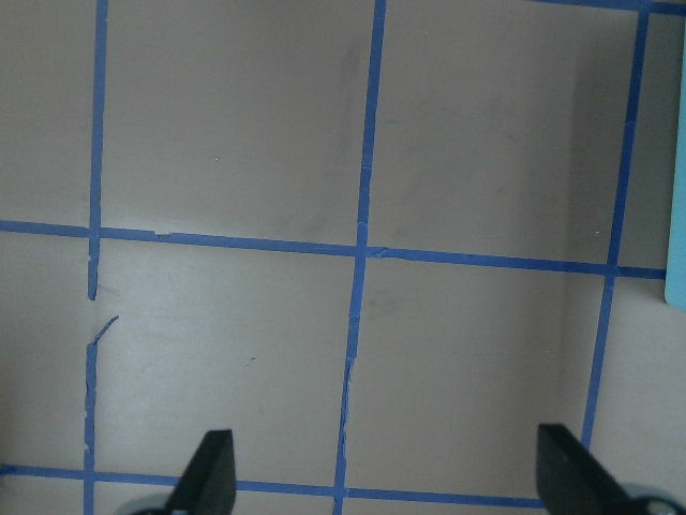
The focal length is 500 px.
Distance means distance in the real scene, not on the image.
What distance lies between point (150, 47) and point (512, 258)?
380 mm

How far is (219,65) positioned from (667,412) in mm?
542

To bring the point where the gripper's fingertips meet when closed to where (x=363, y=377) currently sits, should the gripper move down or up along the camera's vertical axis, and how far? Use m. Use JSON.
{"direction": "down", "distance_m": 0.059}

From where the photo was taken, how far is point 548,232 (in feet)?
1.524

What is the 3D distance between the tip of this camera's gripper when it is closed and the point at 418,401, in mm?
339

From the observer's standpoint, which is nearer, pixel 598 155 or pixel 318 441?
pixel 598 155

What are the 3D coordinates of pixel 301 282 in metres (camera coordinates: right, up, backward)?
(-0.045, -0.027, -0.466)

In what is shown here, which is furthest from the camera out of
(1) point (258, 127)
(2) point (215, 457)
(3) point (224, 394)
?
(3) point (224, 394)

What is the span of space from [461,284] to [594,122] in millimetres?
191

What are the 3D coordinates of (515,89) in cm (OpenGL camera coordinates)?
(15.0, 14.9, -44.8)

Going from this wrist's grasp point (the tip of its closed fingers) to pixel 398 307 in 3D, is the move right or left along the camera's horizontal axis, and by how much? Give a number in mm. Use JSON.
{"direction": "right", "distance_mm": 35}

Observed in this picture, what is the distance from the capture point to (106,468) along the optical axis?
485mm

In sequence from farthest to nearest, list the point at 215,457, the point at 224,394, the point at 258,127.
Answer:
1. the point at 224,394
2. the point at 258,127
3. the point at 215,457

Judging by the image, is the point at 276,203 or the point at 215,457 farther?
the point at 276,203

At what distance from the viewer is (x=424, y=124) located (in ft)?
1.478

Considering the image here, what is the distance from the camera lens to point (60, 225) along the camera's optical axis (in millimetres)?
454

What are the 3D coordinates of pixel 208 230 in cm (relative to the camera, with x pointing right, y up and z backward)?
(-13.0, 2.2, -45.8)

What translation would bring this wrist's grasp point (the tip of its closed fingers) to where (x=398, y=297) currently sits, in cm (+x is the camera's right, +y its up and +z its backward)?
(3.5, 1.9, -31.0)

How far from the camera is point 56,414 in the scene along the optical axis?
0.477 m

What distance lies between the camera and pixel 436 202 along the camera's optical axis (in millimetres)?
459

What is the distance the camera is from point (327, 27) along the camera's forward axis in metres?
0.438

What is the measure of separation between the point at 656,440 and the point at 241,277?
441 millimetres

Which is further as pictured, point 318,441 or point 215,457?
point 318,441

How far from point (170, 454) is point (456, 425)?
0.281 meters

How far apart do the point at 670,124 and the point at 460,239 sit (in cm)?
21.9

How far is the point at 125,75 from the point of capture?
43.9 centimetres

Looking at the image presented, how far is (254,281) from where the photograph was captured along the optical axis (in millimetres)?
465
